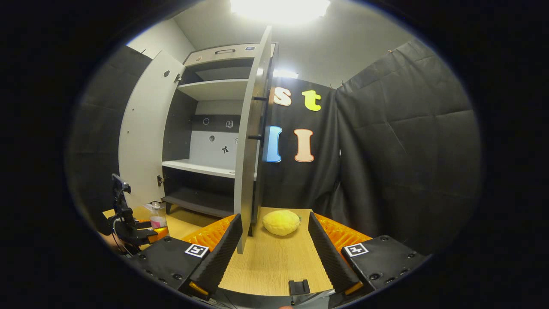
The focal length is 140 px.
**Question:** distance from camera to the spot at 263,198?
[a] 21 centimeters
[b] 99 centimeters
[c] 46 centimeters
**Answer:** [b] 99 centimeters

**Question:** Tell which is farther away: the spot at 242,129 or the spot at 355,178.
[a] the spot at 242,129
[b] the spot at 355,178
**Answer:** [b] the spot at 355,178

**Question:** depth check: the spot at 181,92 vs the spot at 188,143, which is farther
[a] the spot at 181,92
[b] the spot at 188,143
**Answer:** [b] the spot at 188,143

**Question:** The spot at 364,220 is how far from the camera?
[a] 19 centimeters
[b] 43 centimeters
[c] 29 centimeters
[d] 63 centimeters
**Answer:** [d] 63 centimeters

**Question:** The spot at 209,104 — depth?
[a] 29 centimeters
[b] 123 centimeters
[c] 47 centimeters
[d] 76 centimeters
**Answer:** [d] 76 centimeters

